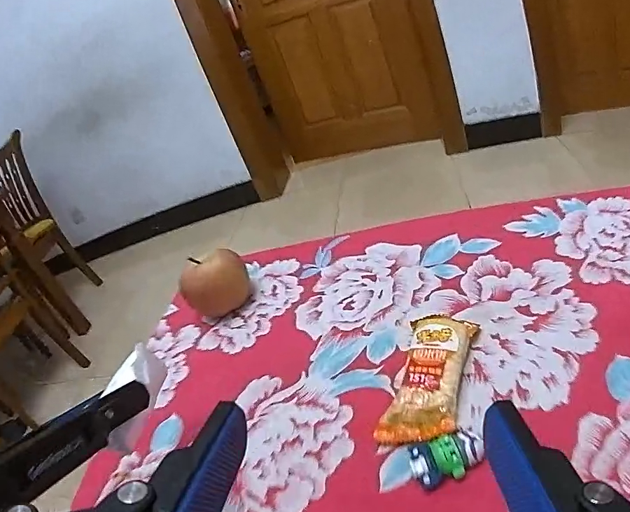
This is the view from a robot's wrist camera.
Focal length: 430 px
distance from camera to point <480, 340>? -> approx. 293 mm
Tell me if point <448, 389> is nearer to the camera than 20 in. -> yes
